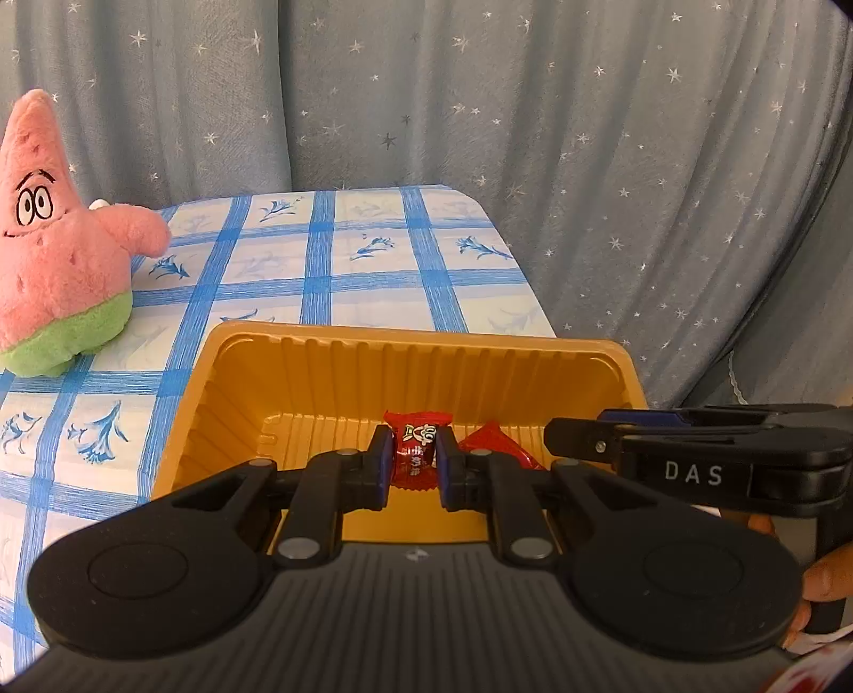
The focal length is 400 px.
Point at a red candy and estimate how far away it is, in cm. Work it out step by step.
Location: (416, 429)
Edge pixels: (417, 412), (417, 489)
Apparent size = 489 - 412 = 77 px
Real size ≈ 2.9 cm
Depth = focal length × real size / apparent size = 400 × 2.9 / 77 = 15.1 cm
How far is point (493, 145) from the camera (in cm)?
54.7
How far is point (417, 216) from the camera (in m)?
0.48
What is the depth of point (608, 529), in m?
0.06
